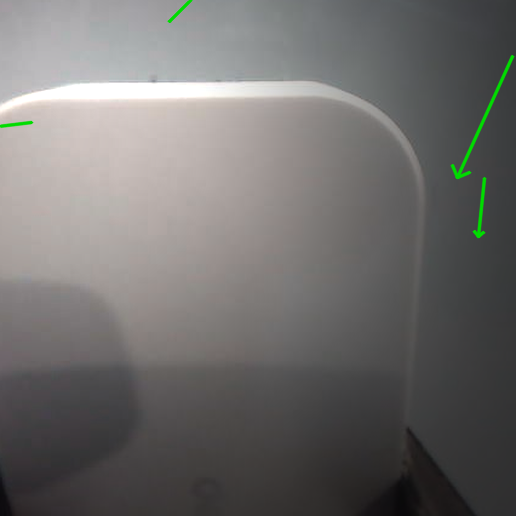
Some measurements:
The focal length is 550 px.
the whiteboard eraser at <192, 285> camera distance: 3.2 inches
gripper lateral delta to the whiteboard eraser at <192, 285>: Left by 0.1 inches
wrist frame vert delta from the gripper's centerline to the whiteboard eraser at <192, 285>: Up by 1.2 inches
